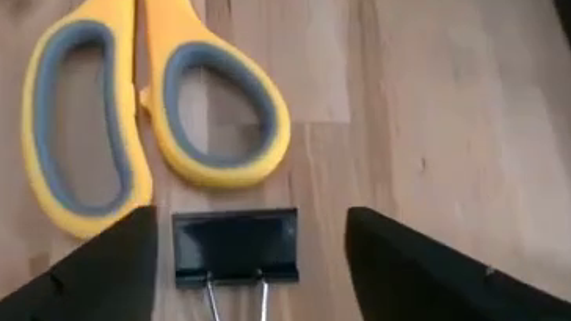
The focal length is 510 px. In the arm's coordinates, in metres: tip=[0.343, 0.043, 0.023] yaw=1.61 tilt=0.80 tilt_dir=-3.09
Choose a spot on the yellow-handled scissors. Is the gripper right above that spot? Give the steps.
Yellow-handled scissors: at (146, 107)
Going straight down, the gripper lands at: (251, 254)
Gap right in the picture ≈ -0.030 m
Gap up in the picture ≈ 0.044 m
Picture right, in the arm's axes = (cos(yaw), sin(yaw)) = (cos(1.61), sin(1.61)) = (-0.039, 0.999)
Picture up, in the arm's axes = (-sin(yaw), cos(yaw)) = (-0.999, -0.039)
Move = gap right · picture right + gap up · picture up = -0.030 · (-0.039, 0.999) + 0.044 · (-0.999, -0.039) = (-0.043, -0.032) m
New position = tip + move = (0.343, 0.043) + (-0.043, -0.032) = (0.300, 0.011) m
Distance to move = √((-0.043)² + (-0.032)²) = 0.054 m
Lined up (within 0.02 m)? 0.054 ≥ 0.02, so no
